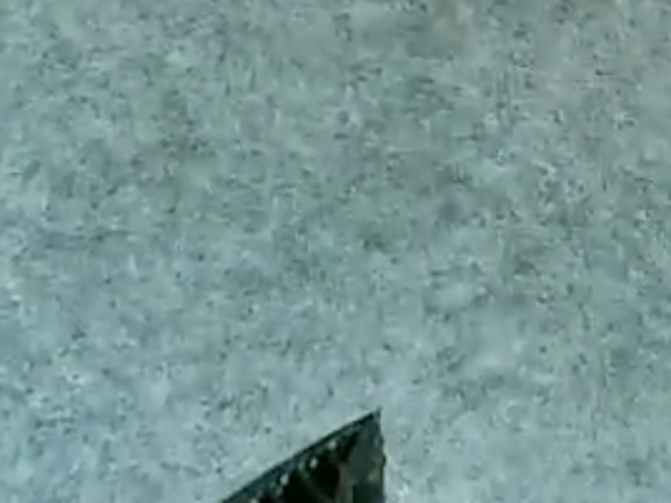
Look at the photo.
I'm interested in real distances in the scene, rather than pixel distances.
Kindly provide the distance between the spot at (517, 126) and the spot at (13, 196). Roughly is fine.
about 95 millimeters
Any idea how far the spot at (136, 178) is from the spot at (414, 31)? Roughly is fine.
about 66 millimeters
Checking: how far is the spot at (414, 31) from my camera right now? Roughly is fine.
about 228 millimeters
